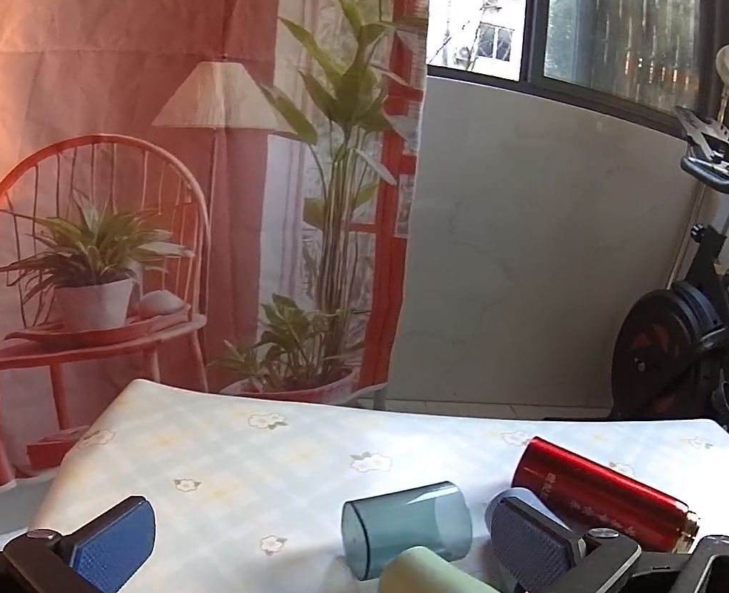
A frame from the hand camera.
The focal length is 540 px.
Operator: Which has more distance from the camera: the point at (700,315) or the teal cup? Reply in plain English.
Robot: The point at (700,315), by depth.
